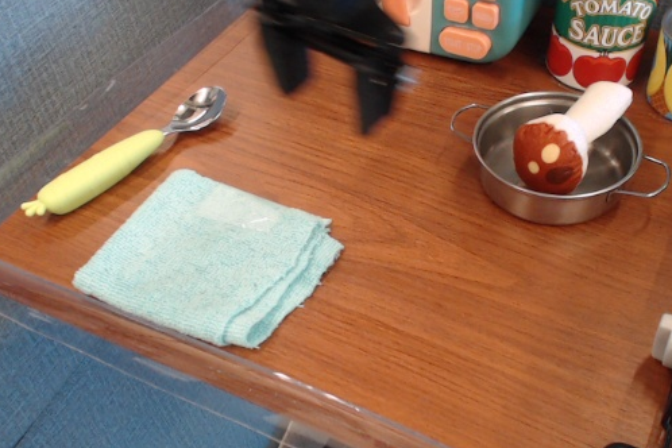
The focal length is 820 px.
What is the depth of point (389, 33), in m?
0.399
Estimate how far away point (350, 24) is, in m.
0.404
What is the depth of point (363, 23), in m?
0.404
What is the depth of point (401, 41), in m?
0.397
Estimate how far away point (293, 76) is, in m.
0.469
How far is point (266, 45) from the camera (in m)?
0.446
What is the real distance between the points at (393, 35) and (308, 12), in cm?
4.8
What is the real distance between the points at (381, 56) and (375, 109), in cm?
3.2
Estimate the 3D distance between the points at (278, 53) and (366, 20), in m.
0.067
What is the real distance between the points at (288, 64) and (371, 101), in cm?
6.6
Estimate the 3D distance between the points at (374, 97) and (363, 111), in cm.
1.5
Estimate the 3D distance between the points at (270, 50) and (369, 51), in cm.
6.6
